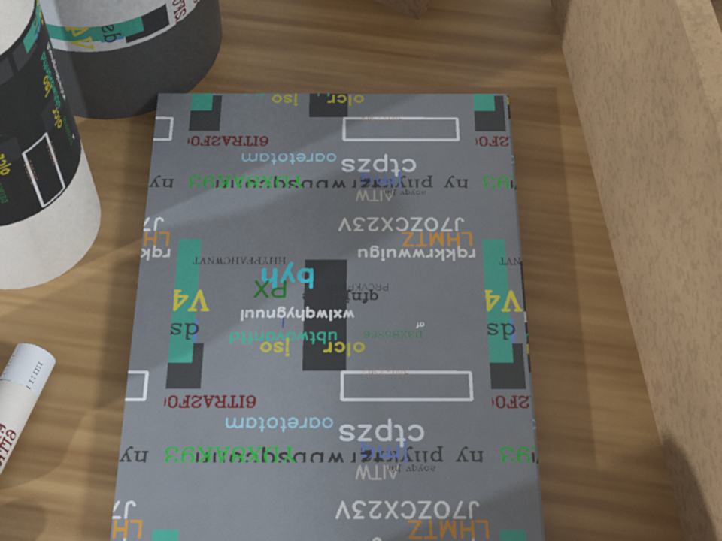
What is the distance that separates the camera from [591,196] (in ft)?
1.575

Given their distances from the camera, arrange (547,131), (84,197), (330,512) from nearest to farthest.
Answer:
(330,512) < (84,197) < (547,131)

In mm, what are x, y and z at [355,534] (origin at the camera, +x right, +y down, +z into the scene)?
(-2, 84, 398)

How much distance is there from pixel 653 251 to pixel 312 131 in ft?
0.466

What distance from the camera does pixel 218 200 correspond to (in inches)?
18.33

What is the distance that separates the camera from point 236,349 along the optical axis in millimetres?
433

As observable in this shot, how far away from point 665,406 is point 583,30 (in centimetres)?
15.2

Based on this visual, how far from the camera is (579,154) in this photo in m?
0.490

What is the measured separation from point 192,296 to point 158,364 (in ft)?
0.095

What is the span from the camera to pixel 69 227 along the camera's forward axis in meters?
0.446

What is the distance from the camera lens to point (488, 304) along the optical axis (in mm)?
442

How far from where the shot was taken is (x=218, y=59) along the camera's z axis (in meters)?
0.515

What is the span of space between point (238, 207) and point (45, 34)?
0.340 feet

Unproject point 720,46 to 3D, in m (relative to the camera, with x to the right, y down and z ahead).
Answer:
(0.103, -0.065, 0.361)

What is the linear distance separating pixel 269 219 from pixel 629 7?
147 mm

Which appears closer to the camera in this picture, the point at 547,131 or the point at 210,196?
the point at 210,196

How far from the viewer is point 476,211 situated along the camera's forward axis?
0.463m

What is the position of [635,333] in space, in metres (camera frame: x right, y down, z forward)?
(0.097, 0.022, 0.445)

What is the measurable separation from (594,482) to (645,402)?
3.6cm

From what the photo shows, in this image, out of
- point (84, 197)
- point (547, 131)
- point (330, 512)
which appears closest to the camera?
point (330, 512)

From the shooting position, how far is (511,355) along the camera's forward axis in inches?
17.00

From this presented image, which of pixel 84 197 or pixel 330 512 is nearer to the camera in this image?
pixel 330 512
